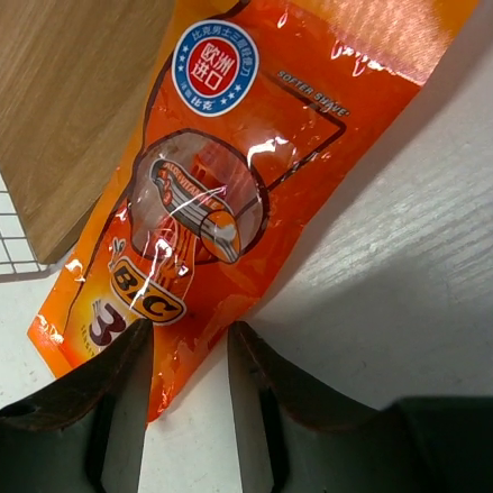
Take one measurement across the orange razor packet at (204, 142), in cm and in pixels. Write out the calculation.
Physical span ≈ 5.8 cm
Edge pixels: (148, 99), (308, 221)
Span in the image = √((308 − 148)² + (221 − 99)²) = 201 px
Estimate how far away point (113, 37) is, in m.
0.159
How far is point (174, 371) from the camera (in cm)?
15.7
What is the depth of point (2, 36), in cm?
20.1
